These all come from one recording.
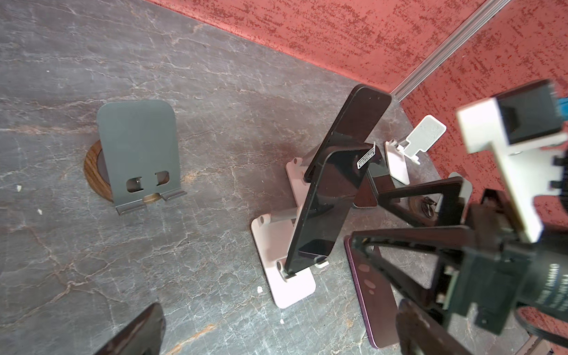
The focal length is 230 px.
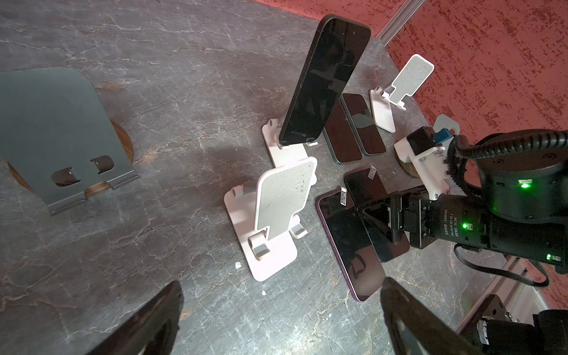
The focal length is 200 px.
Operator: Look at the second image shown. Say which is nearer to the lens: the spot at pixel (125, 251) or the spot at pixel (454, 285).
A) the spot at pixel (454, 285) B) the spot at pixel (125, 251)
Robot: B)
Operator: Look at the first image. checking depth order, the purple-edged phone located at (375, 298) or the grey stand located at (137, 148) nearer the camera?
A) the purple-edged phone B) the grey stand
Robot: B)
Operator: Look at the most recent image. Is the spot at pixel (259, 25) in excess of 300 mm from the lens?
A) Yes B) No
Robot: A)
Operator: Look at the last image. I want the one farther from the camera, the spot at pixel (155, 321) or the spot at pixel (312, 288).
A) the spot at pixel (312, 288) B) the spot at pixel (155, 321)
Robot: A)
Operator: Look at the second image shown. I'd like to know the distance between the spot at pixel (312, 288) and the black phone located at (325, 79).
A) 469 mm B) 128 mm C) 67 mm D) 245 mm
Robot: D)
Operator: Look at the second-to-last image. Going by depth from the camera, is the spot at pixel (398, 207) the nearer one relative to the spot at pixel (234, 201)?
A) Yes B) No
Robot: A)
